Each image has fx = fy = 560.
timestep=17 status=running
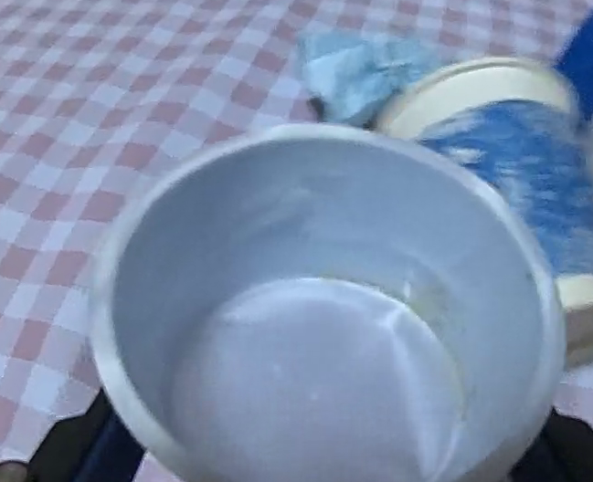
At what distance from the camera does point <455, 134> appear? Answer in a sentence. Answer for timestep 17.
That's 15.7 cm.

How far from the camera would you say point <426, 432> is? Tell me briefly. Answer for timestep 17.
11.4 cm.

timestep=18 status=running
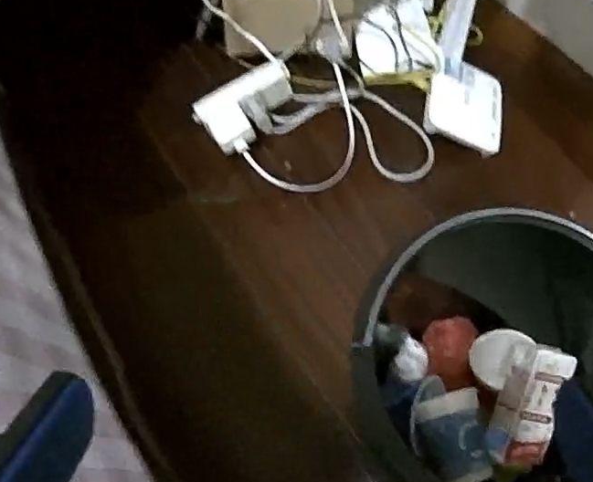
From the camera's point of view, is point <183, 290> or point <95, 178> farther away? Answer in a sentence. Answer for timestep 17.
The more distant is point <95, 178>.

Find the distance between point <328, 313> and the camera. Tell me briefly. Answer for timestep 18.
Somewhere near 62.9 cm.

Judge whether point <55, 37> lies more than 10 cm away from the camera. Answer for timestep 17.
Yes

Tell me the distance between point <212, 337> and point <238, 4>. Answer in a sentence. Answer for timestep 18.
I get 47.1 cm.

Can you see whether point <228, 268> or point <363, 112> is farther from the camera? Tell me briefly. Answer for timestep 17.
Looks like point <363, 112>.

